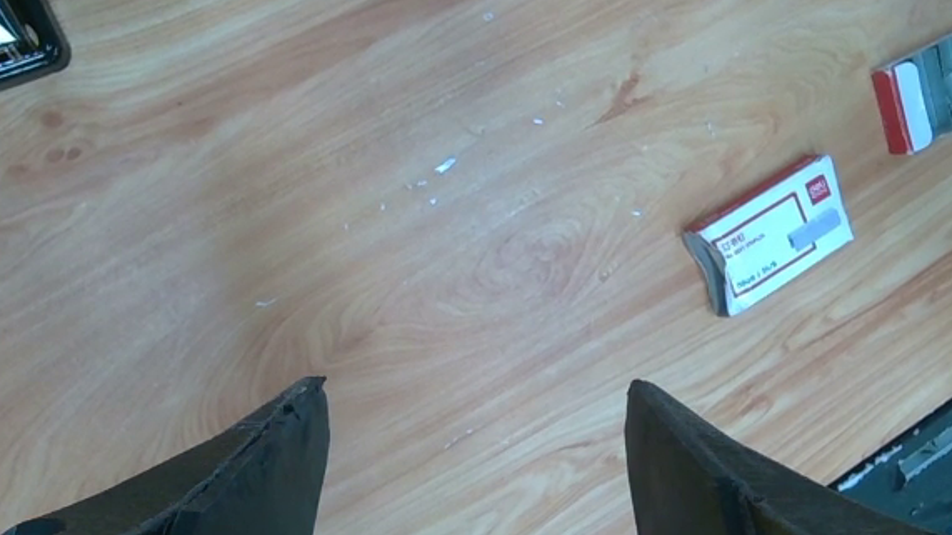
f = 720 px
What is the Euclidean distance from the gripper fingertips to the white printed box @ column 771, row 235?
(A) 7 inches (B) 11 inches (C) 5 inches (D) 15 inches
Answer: A
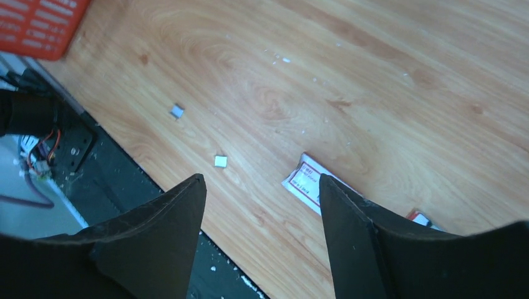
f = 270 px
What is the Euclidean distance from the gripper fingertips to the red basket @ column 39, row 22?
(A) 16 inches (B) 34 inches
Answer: A
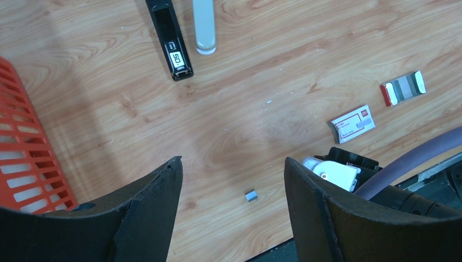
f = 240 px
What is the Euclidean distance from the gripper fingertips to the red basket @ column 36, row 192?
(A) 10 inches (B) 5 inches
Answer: A
